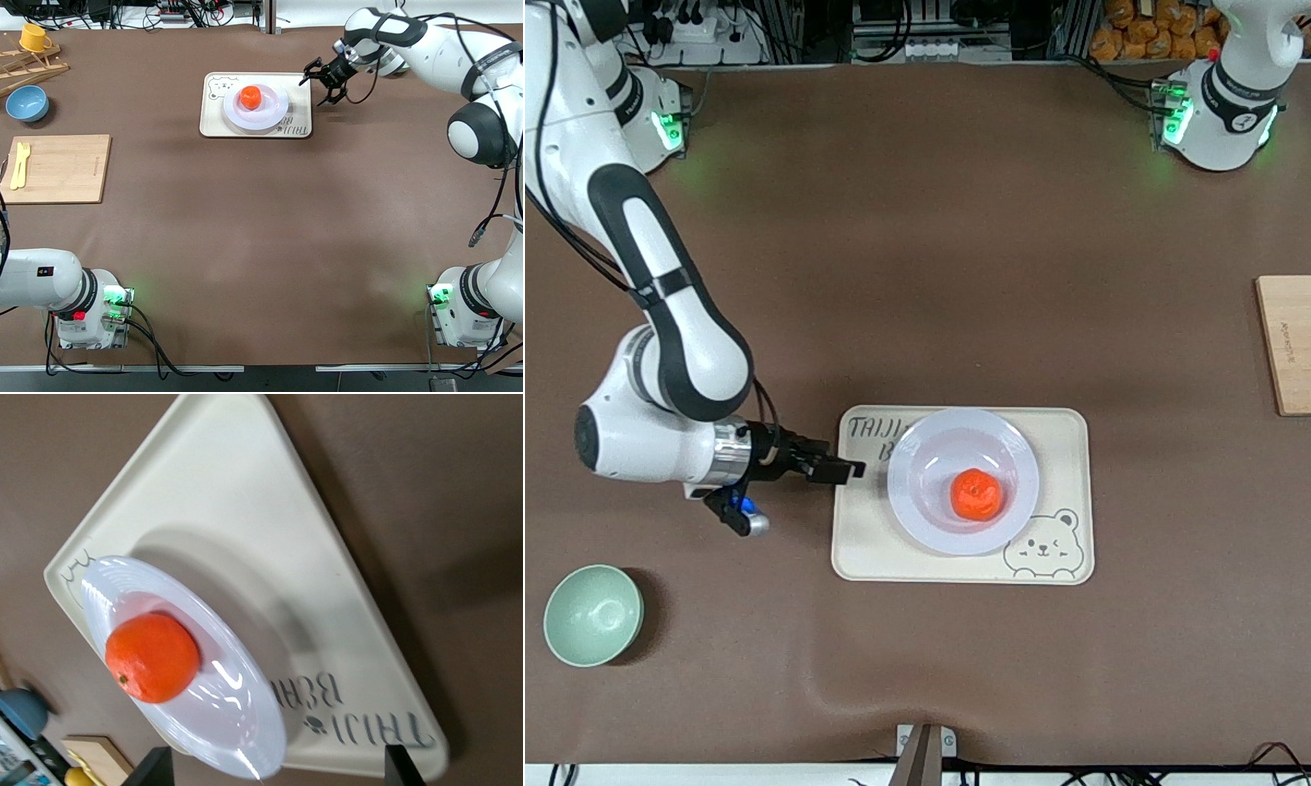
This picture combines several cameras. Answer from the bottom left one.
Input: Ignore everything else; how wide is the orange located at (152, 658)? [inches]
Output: 2.5 in
